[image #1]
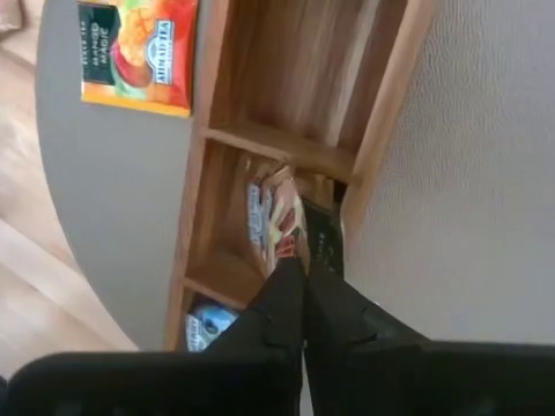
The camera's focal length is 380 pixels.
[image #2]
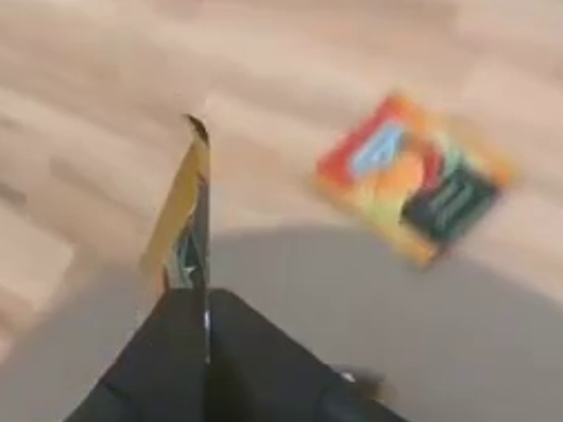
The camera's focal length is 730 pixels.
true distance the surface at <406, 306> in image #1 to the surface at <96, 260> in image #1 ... 21.8 centimeters
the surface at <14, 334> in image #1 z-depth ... 34.7 centimeters
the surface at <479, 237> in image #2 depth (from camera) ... 36.0 centimeters
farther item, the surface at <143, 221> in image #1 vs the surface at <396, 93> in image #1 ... The surface at <143, 221> in image #1
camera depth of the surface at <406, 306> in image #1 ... 20.1 centimeters
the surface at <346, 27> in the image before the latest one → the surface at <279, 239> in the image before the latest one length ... 10.2 centimeters
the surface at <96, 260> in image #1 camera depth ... 27.5 centimeters
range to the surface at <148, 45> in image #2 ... 44.4 centimeters
